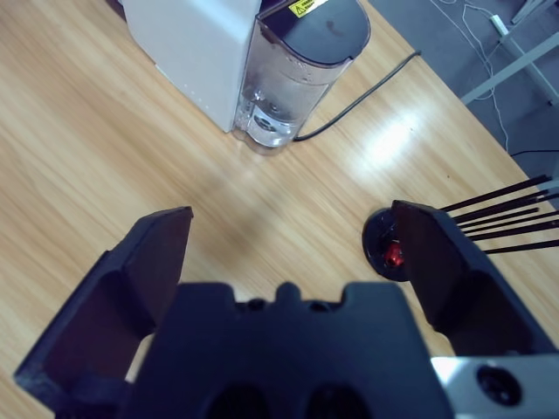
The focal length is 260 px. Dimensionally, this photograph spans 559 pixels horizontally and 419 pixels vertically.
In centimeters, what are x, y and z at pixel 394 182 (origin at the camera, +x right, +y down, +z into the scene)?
(17.3, -6.5, 41.8)

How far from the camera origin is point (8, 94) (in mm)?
271

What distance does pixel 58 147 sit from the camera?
0.910 ft

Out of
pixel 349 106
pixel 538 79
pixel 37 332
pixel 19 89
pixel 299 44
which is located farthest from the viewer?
pixel 538 79

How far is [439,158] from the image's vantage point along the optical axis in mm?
462

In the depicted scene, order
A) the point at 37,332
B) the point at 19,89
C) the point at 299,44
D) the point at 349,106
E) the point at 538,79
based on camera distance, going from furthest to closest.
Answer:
the point at 538,79
the point at 349,106
the point at 19,89
the point at 37,332
the point at 299,44

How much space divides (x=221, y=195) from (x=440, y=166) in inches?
15.14

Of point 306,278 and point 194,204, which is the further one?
point 306,278

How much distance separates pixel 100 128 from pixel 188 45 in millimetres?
139

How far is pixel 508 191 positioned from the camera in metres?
0.245

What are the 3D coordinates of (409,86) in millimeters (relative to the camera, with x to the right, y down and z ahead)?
(226, -250, 478)

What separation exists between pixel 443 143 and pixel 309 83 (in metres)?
0.368

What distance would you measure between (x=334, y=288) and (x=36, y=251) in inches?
13.05

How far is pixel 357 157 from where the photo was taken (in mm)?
405

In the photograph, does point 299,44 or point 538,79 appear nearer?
point 299,44

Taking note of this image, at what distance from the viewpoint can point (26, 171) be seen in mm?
263

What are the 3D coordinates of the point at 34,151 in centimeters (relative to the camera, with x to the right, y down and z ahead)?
(-26.9, -7.5, 26.9)

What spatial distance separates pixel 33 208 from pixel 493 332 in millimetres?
369

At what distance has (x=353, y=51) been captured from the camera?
0.214 metres

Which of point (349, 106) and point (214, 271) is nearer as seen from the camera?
point (214, 271)

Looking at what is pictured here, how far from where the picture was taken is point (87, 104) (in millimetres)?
297

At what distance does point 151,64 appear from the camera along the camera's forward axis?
0.332 meters

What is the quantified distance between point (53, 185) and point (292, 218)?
0.874ft
